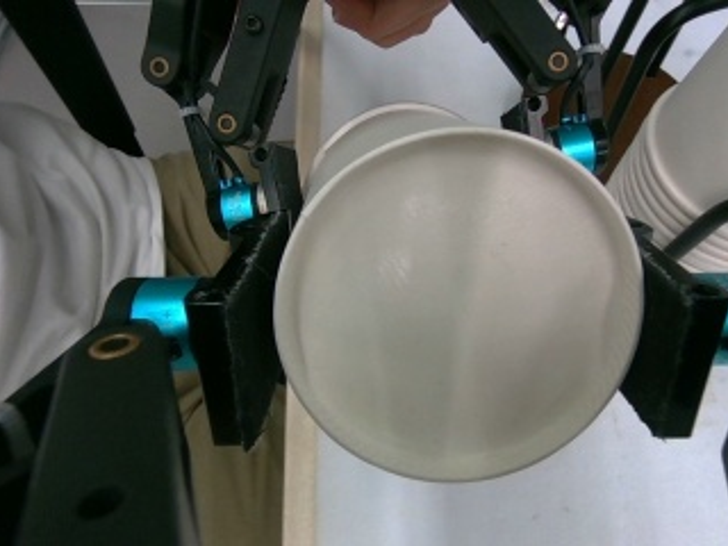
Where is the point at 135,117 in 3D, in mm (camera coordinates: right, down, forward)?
(-522, -358, 1164)

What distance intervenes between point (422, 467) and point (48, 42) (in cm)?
46.7

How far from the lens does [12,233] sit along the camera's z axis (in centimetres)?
27.7

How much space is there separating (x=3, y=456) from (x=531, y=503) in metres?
0.207

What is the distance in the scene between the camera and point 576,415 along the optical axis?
8.8cm

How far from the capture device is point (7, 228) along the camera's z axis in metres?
0.276

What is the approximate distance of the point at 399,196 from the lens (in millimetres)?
78

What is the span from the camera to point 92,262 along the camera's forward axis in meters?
0.329

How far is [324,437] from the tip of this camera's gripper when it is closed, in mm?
147

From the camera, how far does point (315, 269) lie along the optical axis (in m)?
0.082

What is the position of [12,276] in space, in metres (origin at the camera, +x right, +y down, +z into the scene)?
(-0.183, 0.002, 0.269)

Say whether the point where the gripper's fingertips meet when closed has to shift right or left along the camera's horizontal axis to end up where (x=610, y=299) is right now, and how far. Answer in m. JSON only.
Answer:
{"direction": "right", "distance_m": 0.026}

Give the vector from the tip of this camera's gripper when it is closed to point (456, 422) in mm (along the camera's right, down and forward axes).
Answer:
(1, 21, -22)

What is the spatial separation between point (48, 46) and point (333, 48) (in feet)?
0.796

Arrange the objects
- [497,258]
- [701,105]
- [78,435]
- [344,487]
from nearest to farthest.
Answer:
[78,435] < [497,258] < [701,105] < [344,487]

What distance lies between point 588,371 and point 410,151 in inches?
1.97

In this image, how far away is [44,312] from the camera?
0.956 feet

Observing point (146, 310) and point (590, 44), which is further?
point (590, 44)

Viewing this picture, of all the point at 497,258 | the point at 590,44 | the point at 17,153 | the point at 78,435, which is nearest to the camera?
the point at 78,435

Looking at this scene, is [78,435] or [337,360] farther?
[337,360]

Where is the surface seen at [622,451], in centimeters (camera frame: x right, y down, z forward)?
(12.0, 8.3, 22.1)

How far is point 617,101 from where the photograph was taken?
0.198 m

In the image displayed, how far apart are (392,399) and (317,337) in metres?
0.018

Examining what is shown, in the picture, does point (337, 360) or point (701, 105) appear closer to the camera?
point (337, 360)

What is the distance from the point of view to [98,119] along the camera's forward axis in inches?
18.73

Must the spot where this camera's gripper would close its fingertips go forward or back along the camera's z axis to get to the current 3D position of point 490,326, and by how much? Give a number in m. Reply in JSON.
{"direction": "back", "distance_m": 0.029}

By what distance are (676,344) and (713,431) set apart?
0.197 meters
